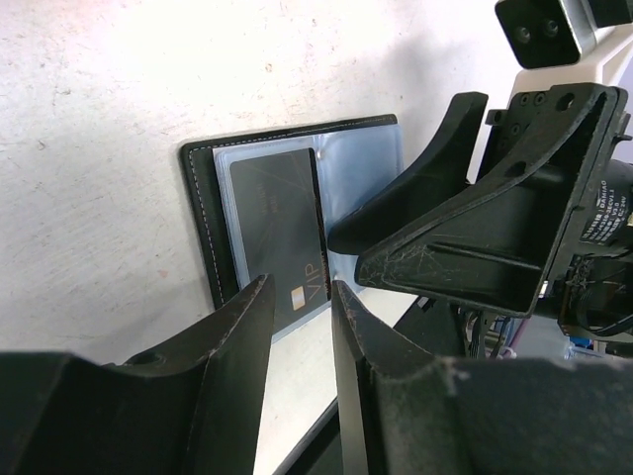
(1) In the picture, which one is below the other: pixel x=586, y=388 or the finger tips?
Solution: pixel x=586, y=388
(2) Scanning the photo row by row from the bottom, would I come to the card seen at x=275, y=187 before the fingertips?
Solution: no
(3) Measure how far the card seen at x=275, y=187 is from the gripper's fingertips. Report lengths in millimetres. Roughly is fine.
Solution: approximately 58mm
